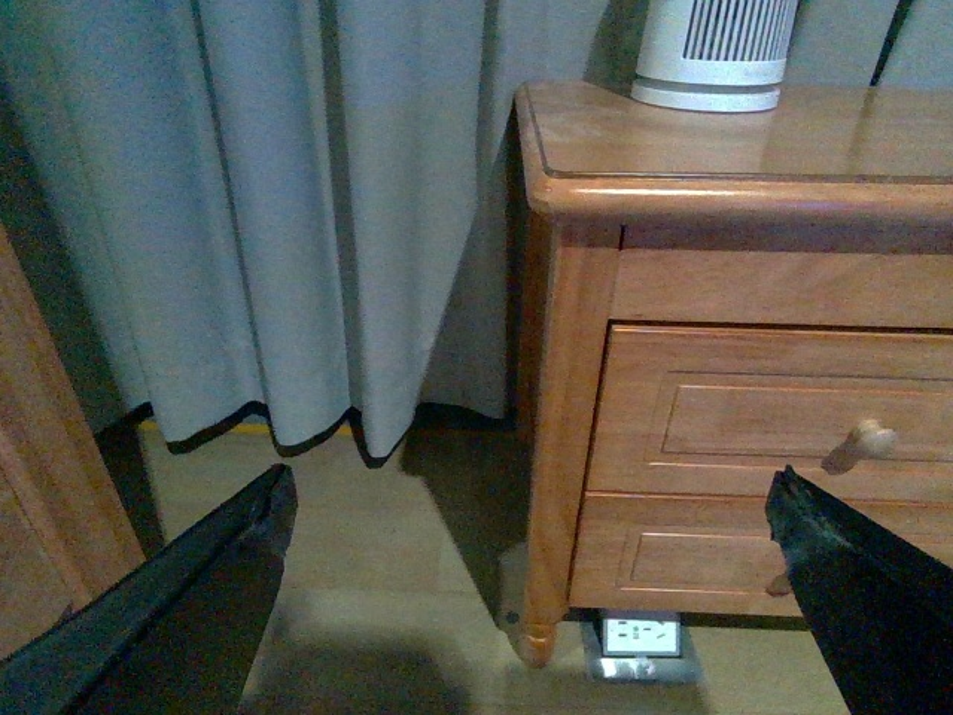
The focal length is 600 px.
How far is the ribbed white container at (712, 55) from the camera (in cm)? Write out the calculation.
Real size ≈ 11.8 cm
Edge pixels: (639, 55), (786, 55)
Size in pixels = 786 - 639 = 147 px
Depth = focal length × real size / size in pixels = 600 × 11.8 / 147 = 48.2 cm
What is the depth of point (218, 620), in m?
0.077
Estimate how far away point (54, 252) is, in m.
0.732
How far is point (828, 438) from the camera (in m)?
0.401
